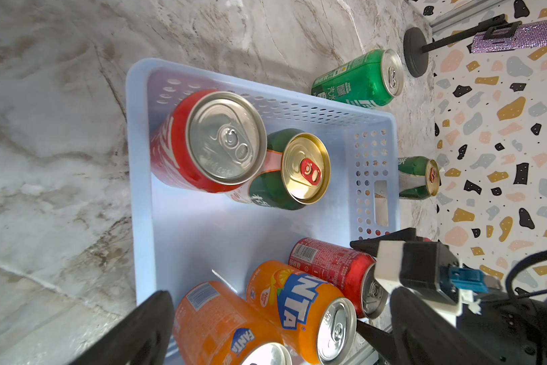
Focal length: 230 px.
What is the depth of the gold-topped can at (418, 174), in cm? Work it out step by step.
True size: about 6.2 cm
Endpoints: (418, 156), (420, 199)
Apparent size = sqrt((420 - 418)^2 + (199 - 156)^2) = 43 px
Depth = focal length * true size / apparent size = 230 * 6.2 / 43 = 33.2 cm
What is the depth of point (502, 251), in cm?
61.0
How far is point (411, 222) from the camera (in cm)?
55.4
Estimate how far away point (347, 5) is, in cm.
40.9
